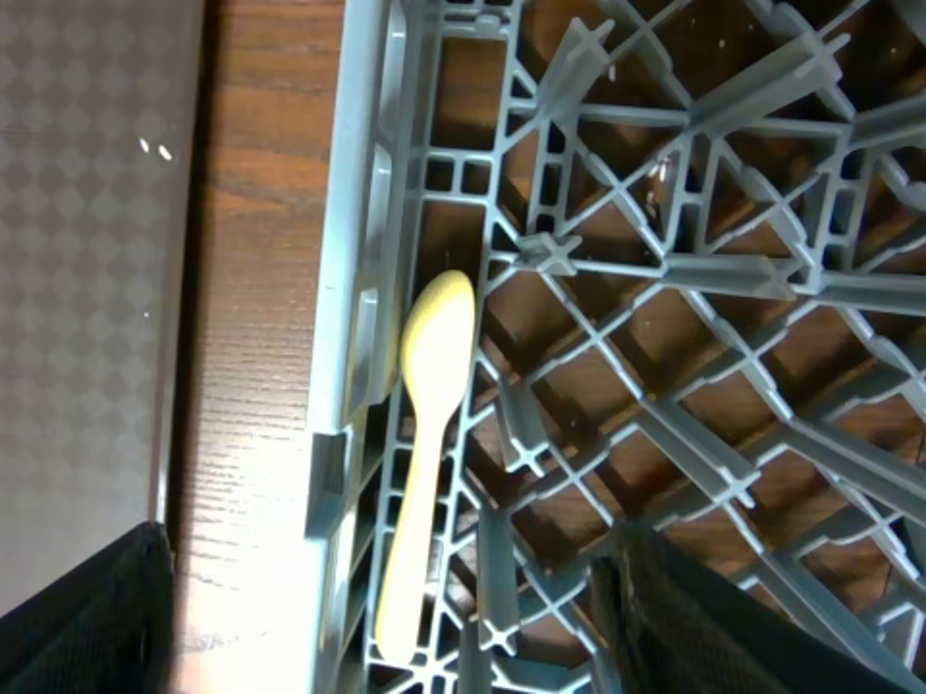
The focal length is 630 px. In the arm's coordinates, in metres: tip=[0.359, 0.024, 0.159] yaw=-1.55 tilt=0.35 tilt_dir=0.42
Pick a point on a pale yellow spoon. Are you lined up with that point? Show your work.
Pale yellow spoon: pixel (440, 330)
Where the gripper would land: (430, 404)
Gap right in the image ≈ 0.004 m
Gap up in the image ≈ 0.027 m
Image right, in the arm's axes = (cos(yaw), sin(yaw)) = (cos(-1.55), sin(-1.55)) = (0.021, -1.000)
Image up, in the arm's axes = (-sin(yaw), cos(yaw)) = (1.000, 0.021)
Move = gap right · image right + gap up · image up = 0.004 · (0.021, -1.000) + 0.027 · (1.000, 0.021) = (0.027, -0.003) m
Goal = tip + move = (0.359, 0.024) + (0.027, -0.003) = (0.386, 0.021) m
Length of the move = √(0.027² + (-0.003)²) = 0.027 m
Lined up (within 0.02 m)? 0.027 ≥ 0.02, so no
